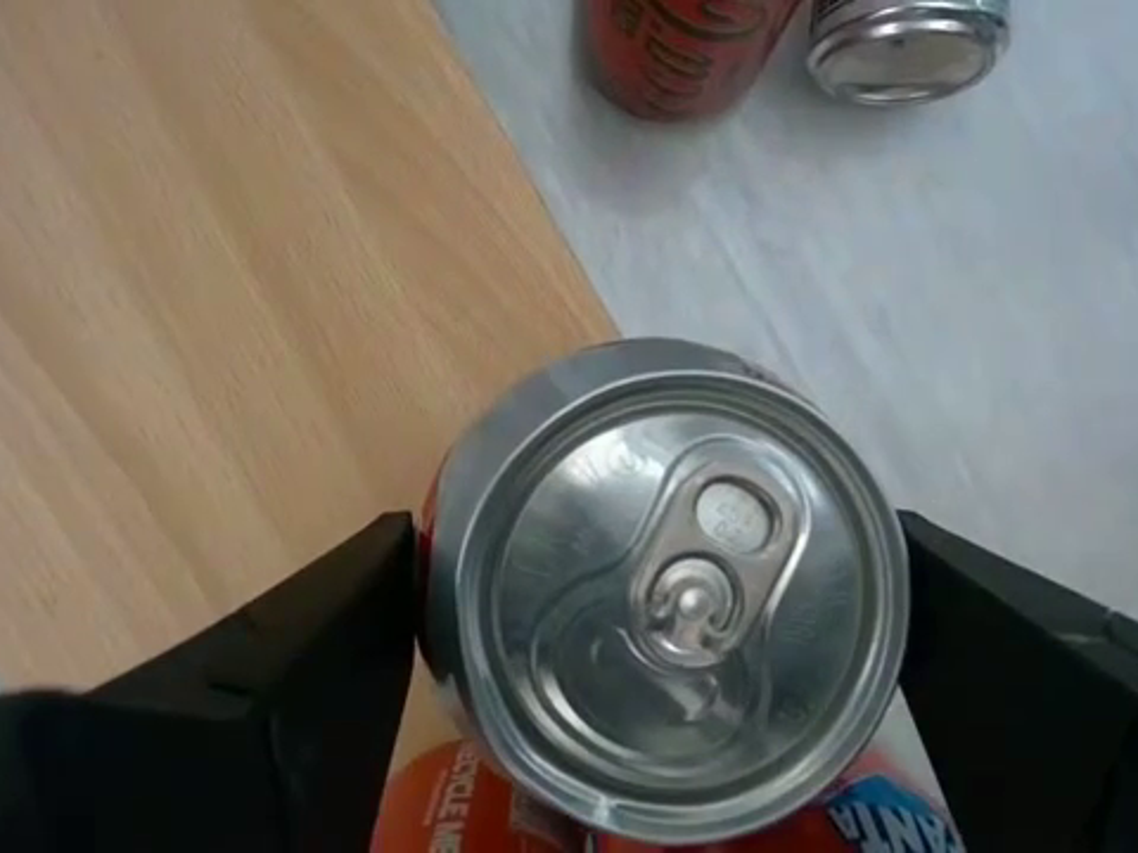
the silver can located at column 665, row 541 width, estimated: 2.2 inches
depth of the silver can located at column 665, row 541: 3.4 inches
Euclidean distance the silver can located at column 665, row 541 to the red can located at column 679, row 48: 6.7 inches
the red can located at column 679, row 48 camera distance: 8.2 inches
